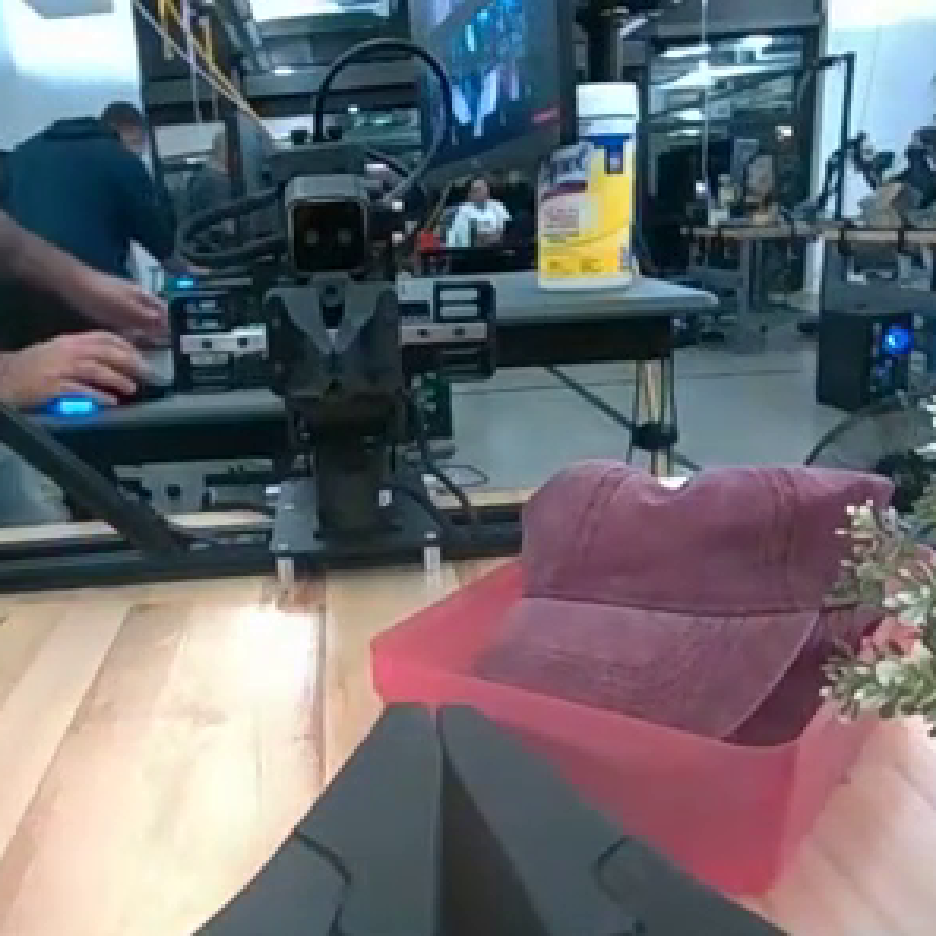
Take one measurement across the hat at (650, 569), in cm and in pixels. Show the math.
Real span ~ 13.8 cm
Edges: (524, 536), (821, 614)
Apparent span = sqrt((821 - 524)**2 + (614 - 536)**2) = 307 px
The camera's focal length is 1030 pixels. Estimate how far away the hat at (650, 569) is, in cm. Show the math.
Distance from the camera = focal length * real span / apparent span = 1030 * 13.8 / 307 = 46.3 cm
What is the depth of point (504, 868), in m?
0.073
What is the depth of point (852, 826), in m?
0.413
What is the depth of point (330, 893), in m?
0.065
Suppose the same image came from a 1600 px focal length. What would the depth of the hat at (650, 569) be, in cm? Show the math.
Distance from the camera = focal length * real span / apparent span = 1600 * 13.8 / 307 = 71.9 cm
